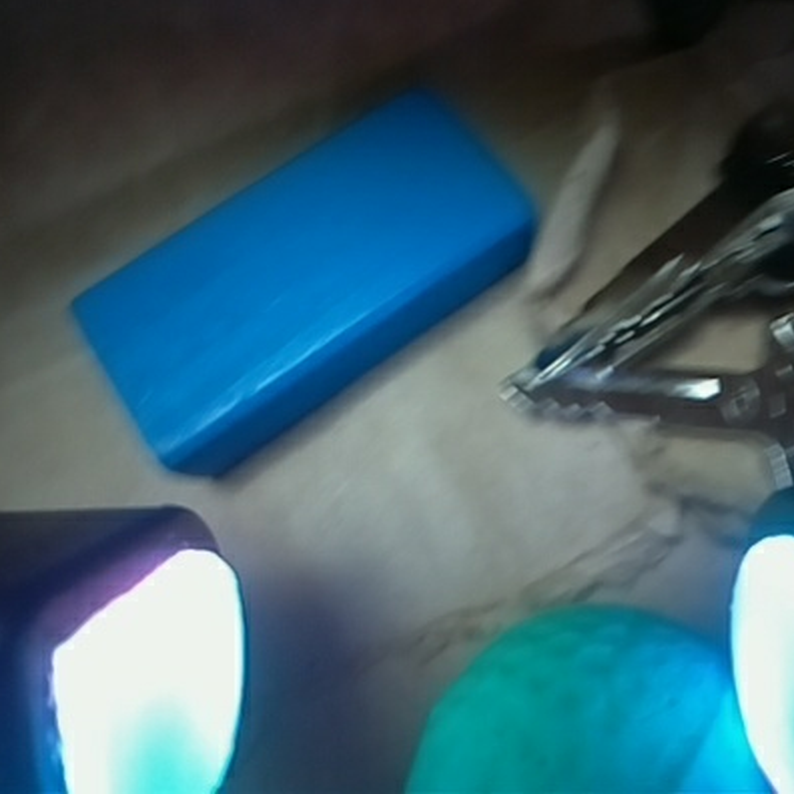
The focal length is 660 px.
Suppose a cable pulls the blue rectangular block @ (x=243, y=321) and the green ball toward the lens at the same speed. Does the blue rectangular block @ (x=243, y=321) arrive first?
A) no
B) yes
-> A
Is the sign of range_to(the blue rectangular block @ (x=243, y=321)) minus range_to(the green ball) positive or negative?
A) positive
B) negative
-> A
Suppose a robot drags the green ball a little to the right. Relative to the image, is that away from the centre or toward the centre?
A) away from the centre
B) toward the centre
-> A
Sweeping across the picture rightward, which of the green ball or the blue rectangular block @ (x=243, y=321) gets touched last?
A) the green ball
B) the blue rectangular block
-> A
Suppose two copies of the blue rectangular block @ (x=243, y=321) slid sideways at the same speed in opposite directions. Which way, right or left, is the one that exits the photo first going?
A) right
B) left
-> B
